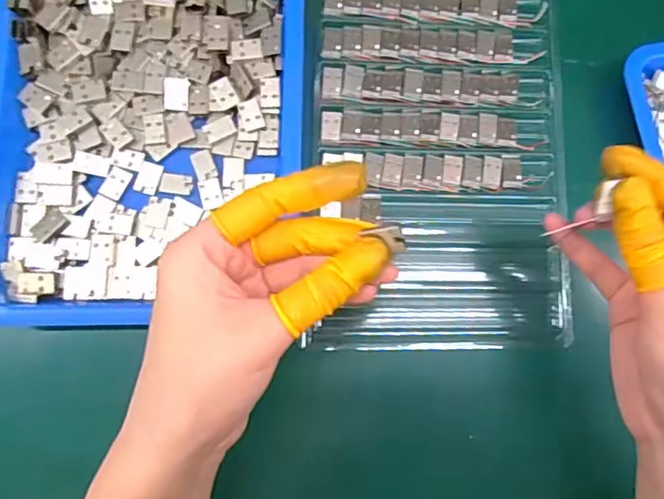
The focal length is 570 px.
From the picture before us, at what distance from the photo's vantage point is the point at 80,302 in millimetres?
343

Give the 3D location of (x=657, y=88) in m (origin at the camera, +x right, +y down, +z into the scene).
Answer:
(0.211, -0.105, 0.345)

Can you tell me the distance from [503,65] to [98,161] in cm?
25.4

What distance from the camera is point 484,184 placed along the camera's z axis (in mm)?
346

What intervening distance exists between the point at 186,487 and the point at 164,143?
0.197m

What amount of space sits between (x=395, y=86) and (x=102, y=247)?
0.196 m

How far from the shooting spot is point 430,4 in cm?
36.6

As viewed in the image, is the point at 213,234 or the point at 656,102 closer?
the point at 213,234

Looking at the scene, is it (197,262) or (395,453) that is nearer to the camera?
(197,262)

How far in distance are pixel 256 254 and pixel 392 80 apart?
16.2 centimetres

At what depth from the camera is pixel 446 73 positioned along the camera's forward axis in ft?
1.179

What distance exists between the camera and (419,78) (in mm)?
358

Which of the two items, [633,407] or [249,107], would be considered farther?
[249,107]

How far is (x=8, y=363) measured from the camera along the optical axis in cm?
35.4

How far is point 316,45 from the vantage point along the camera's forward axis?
14.27 inches

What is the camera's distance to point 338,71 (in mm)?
361

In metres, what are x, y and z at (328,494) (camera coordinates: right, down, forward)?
(0.000, 0.141, 0.338)

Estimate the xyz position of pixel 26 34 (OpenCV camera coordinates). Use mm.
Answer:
(-170, -123, 352)

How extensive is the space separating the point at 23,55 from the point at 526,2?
0.307 metres

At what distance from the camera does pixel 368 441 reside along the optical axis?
357 millimetres

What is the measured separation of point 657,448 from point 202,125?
0.973 feet
